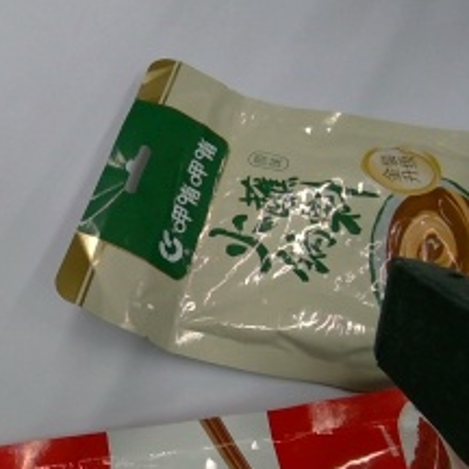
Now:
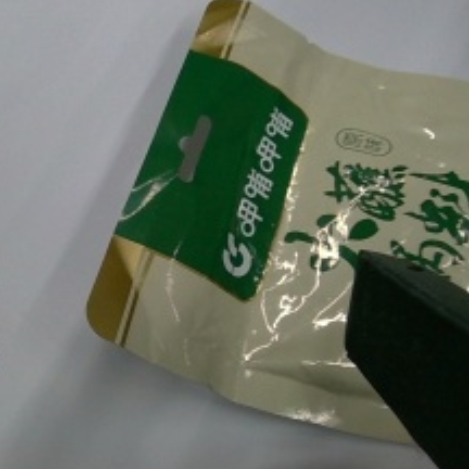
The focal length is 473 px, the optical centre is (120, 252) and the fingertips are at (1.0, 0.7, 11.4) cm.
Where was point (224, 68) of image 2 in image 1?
[162, 110]
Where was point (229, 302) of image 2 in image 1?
[165, 279]
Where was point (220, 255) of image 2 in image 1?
[157, 245]
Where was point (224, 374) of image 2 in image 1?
[161, 330]
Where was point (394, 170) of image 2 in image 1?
[289, 180]
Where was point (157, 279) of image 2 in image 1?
[108, 262]
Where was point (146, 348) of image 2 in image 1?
[99, 309]
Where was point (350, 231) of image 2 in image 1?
[257, 226]
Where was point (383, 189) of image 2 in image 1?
[280, 195]
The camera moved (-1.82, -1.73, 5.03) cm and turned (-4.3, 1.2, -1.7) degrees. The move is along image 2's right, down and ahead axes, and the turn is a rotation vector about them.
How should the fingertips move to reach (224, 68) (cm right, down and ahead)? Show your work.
Same point in image 1: (162, 110)
Lens distortion: small
Without the rotation = (162, 110) rotated by (4.3, -1.2, 1.7) degrees = (158, 72)
Disparity in x = 158 − 224 = -66 px
Pixels from centre = 158 − 120 = 38 px
Depth = (focal length × move right − pixels from centre × move ahead) ÷ disparity = (473 × (-1.82) − 38 × 5.03) ÷ (-66) = (-860.86 − 191.14) ÷ (-66) = -1052 ÷ (-66) = 15.9 cm
Right of the camera = (x − centre x) × depth ÷ focal length = (224 − 120) × 15.9 ÷ 473 = 3.5 cm
Down from the camera = (y − centre y) × depth ÷ focal length = (68 − 252) × 15.9 ÷ 473 = -6.2 cm
From the fingertips = (right, down, depth) − fingertips = (3.5, -6.2, 15.9) − (1.0, 0.7, 11.4) = (2.5, -6.9, 4.5) cm
Would closing now pinch that exact spot? no
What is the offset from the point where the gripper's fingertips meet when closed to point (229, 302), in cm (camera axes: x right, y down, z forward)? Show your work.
Same point in image 1: (165, 279)
Lens distortion: small
Without the rotation = (165, 279) rotated by (4.3, -1.2, 1.7) degrees = (155, 245)
Disparity in x = 155 − 229 = -74 px
Pixels from centre = 155 − 120 = 35 px
Depth = (focal length × move right − pixels from centre × move ahead) ÷ disparity = (473 × (-1.82) − 35 × 5.03) ÷ (-74) = (-860.86 − 176.05) ÷ (-74) = -1036.91 ÷ (-74) = 14.0 cm
Right of the camera = (x − centre x) × depth ÷ focal length = (229 − 120) × 14.0 ÷ 473 = 3.2 cm
Down from the camera = (y − centre y) × depth ÷ focal length = (302 − 252) × 14.0 ÷ 473 = 1.5 cm
From the fingertips = (right, down, depth) − fingertips = (3.2, 1.5, 14.0) − (1.0, 0.7, 11.4) = (2.2, 0.8, 2.6) cm
Would closing now pinch that exact spot? no
